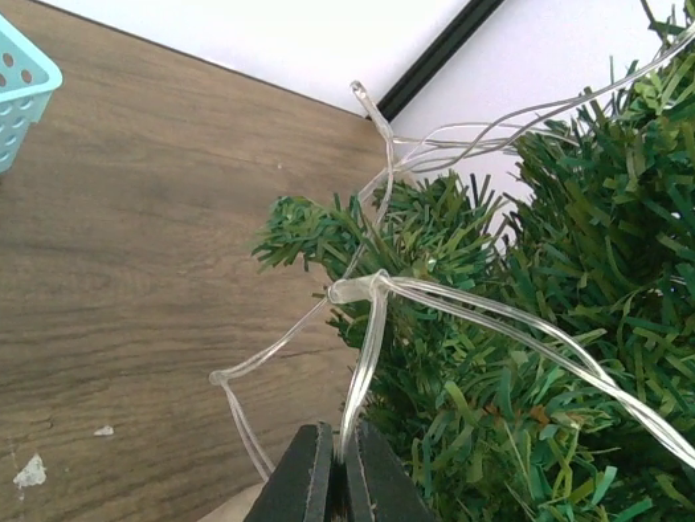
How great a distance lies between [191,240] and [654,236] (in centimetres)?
37.1

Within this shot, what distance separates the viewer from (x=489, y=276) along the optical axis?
16.7 centimetres

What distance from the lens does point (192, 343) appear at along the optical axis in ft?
1.202

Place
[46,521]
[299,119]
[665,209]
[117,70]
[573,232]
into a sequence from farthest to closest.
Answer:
1. [299,119]
2. [117,70]
3. [46,521]
4. [573,232]
5. [665,209]

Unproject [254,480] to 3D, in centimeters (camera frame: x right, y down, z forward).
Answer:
(-6.0, 14.2, 33.3)

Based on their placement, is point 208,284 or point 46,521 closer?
point 46,521

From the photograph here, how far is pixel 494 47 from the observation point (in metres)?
0.823

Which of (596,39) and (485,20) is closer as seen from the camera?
(596,39)

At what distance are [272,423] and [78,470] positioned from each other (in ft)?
0.443

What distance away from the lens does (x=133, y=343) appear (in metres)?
0.336

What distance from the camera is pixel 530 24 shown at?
786 millimetres

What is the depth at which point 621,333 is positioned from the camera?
125mm

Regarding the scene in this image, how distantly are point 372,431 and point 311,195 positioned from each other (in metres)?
0.530

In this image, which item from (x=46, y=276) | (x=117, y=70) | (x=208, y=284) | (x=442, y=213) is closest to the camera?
(x=442, y=213)

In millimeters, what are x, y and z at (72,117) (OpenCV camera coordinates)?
(-231, -120, 427)

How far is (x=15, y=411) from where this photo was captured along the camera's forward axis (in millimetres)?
266

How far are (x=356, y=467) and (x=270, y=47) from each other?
28.63 inches

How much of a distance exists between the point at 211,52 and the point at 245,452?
0.534 meters

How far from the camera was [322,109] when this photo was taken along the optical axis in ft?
2.560

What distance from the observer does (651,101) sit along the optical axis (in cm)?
11.0

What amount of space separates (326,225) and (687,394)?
0.364 ft

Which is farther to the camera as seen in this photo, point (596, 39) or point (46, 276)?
point (596, 39)

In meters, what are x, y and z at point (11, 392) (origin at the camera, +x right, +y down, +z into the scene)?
(-0.180, 0.070, 0.270)
